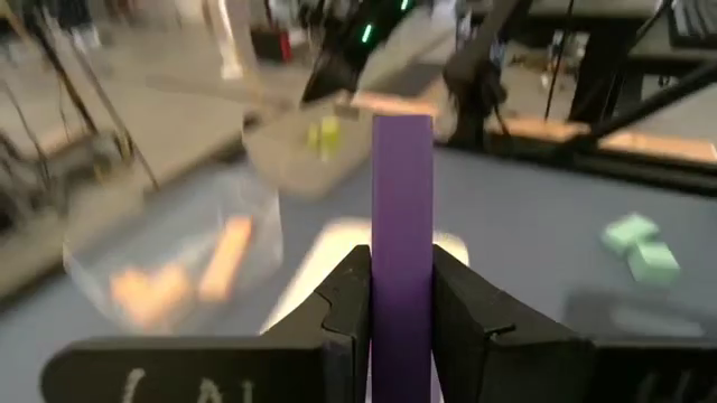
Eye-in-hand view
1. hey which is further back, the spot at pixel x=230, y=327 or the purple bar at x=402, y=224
spot at pixel x=230, y=327
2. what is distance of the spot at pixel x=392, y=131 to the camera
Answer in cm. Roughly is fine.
9
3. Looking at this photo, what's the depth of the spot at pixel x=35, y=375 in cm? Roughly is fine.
34
